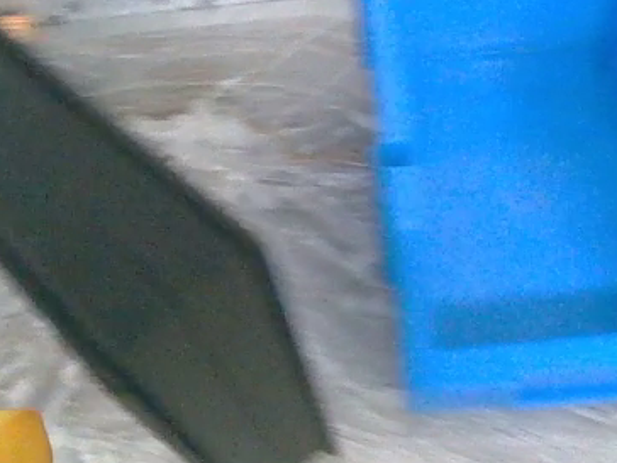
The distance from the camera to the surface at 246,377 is 18 cm.
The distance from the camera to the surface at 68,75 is 44 cm.
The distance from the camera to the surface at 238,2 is 47 cm.
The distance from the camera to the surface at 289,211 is 36 cm.
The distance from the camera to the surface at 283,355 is 19 cm.
